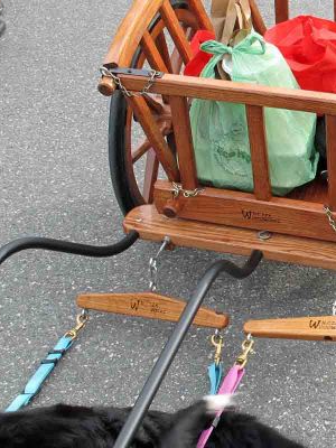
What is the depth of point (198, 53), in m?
2.137
